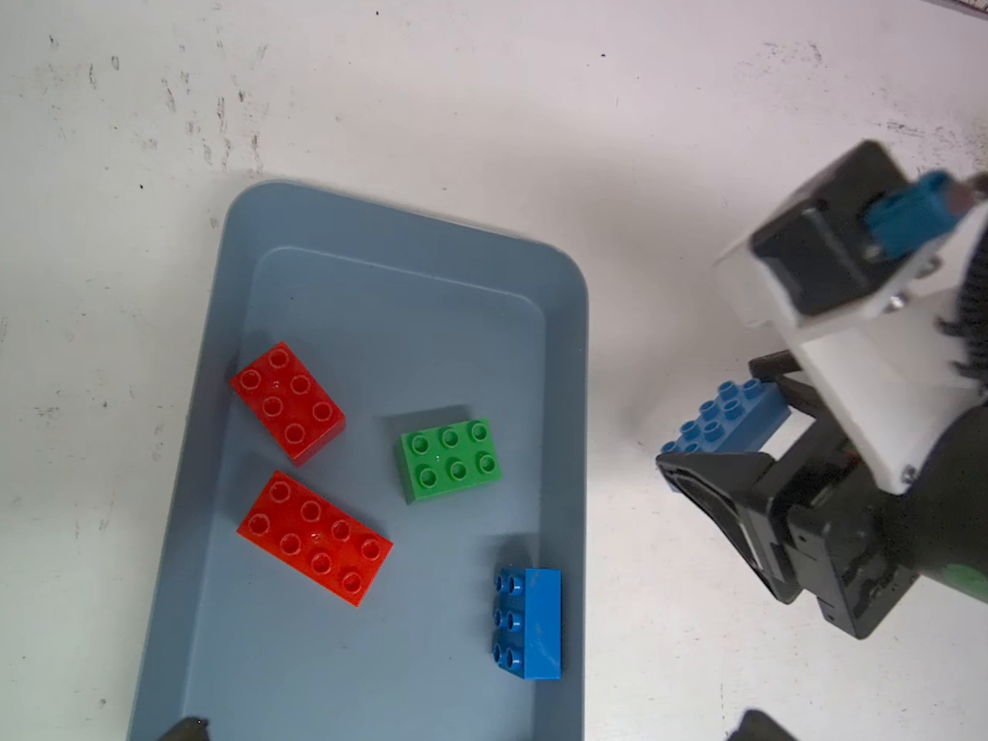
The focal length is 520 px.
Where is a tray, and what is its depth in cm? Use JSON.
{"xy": [572, 469], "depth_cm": 28.3}
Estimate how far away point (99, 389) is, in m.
0.249
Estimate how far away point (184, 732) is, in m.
0.088
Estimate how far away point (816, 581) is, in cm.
19.4
